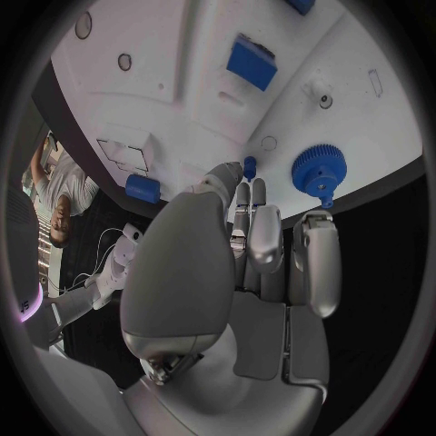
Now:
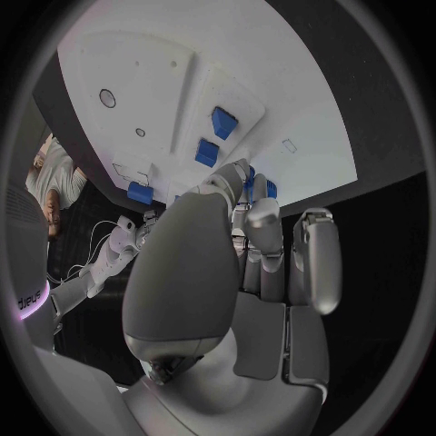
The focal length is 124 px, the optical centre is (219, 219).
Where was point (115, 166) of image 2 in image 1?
[101, 144]
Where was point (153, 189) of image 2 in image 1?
[158, 183]
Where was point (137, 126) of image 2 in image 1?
[120, 52]
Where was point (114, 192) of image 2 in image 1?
[120, 194]
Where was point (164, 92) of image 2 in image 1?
out of view
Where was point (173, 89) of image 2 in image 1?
out of view
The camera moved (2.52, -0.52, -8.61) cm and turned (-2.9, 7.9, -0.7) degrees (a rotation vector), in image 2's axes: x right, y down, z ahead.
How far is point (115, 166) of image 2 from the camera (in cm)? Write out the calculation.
Match in image 1: (101, 144)
Lens distortion: too large to triangulate
Estimated depth ≈ 15.8 cm
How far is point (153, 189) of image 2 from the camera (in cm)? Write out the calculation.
Match in image 1: (158, 183)
Lens distortion: too large to triangulate
Estimated depth ≈ 26.7 cm
